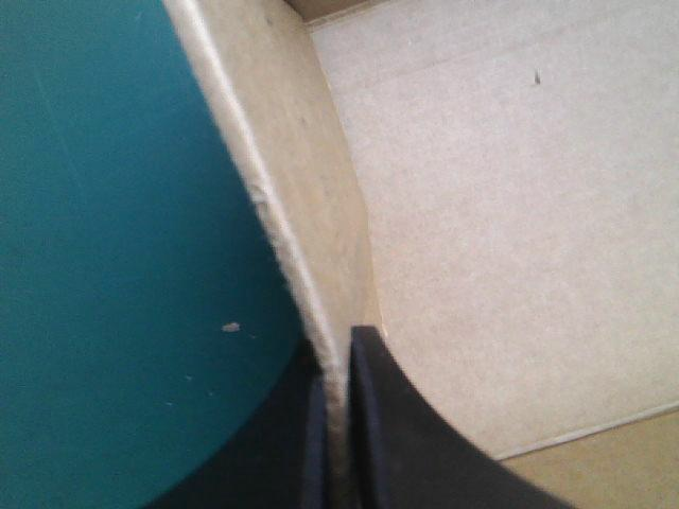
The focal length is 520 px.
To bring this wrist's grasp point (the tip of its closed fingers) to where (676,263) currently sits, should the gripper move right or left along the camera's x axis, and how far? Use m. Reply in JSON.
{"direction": "right", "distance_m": 0.119}

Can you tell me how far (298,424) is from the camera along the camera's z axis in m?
0.078

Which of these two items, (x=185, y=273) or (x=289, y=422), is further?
(x=185, y=273)

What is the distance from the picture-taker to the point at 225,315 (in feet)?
0.608

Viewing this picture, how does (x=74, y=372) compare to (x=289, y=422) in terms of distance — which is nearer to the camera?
(x=289, y=422)

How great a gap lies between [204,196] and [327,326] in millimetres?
98

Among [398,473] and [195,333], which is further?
[195,333]

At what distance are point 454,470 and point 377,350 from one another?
0.039 m

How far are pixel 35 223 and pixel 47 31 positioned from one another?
63mm

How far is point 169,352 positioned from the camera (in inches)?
7.43

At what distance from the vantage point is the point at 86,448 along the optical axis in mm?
197

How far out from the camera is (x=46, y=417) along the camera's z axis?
0.195 metres

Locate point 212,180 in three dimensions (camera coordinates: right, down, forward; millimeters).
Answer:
(-41, -16, 175)

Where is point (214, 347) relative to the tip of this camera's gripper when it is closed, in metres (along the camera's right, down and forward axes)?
(-0.045, 0.011, 0.068)

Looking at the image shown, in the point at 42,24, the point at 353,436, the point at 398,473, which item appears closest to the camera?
the point at 398,473

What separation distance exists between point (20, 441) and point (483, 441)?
17.3 centimetres

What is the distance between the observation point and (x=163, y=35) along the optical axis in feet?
0.546

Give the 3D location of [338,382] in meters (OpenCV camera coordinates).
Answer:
(0.001, 0.028, 0.094)

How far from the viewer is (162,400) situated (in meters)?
0.193

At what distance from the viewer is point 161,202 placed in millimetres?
176

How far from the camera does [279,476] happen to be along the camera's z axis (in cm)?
6.5

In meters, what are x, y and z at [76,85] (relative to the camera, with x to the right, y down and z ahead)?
(-0.082, -0.046, 0.169)

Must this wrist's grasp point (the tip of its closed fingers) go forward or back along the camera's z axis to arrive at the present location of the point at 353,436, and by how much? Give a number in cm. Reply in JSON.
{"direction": "back", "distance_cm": 2.4}

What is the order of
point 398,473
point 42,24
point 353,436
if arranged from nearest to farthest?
1. point 398,473
2. point 353,436
3. point 42,24

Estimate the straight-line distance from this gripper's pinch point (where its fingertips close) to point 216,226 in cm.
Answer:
7.9

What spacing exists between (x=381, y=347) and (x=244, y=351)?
9.6cm
